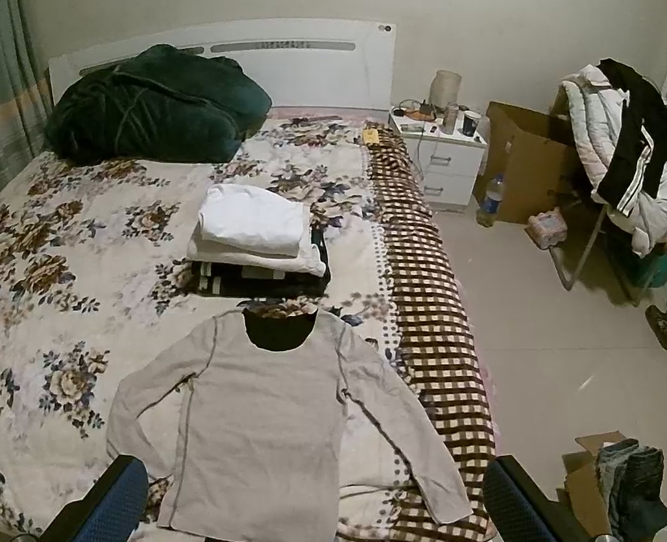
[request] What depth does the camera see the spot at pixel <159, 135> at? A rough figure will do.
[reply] Looks like 144cm.
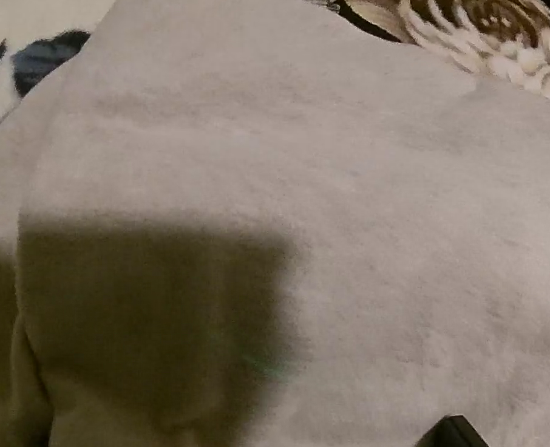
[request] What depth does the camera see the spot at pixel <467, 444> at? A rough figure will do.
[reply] Looks like 8cm.
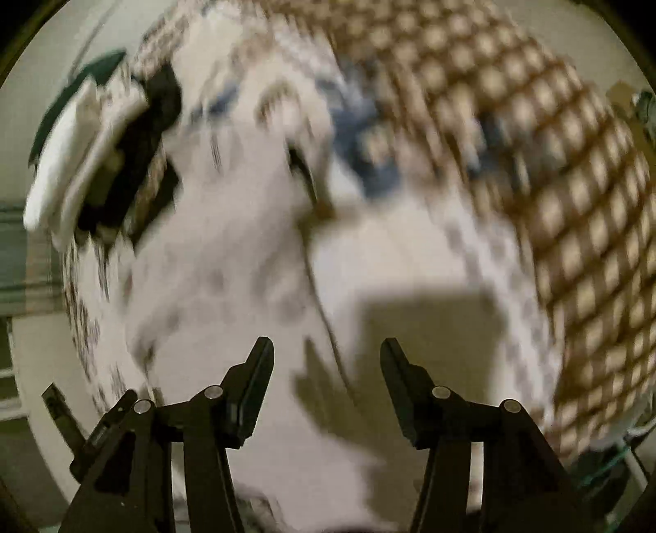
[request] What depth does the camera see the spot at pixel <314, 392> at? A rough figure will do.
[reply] Looks like 19cm.
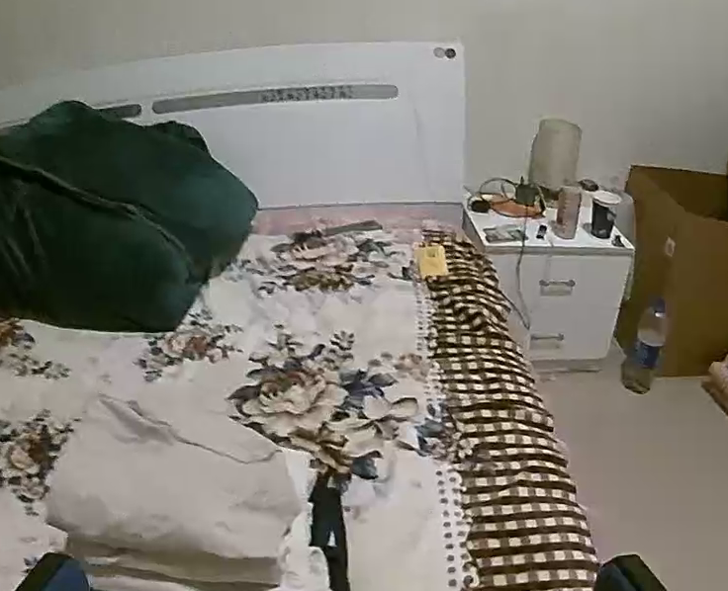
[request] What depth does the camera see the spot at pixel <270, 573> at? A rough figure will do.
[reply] Looks like 61cm.
